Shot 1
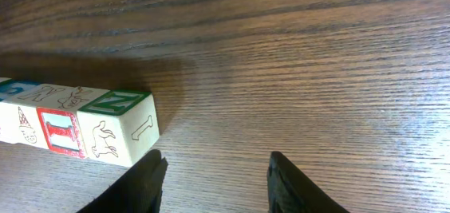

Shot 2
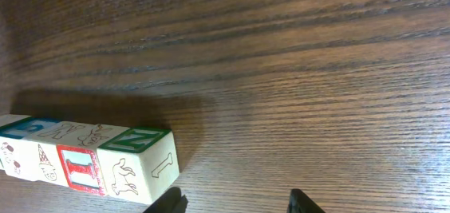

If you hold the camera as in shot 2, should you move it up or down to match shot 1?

down

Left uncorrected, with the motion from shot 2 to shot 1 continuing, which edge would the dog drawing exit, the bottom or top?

top

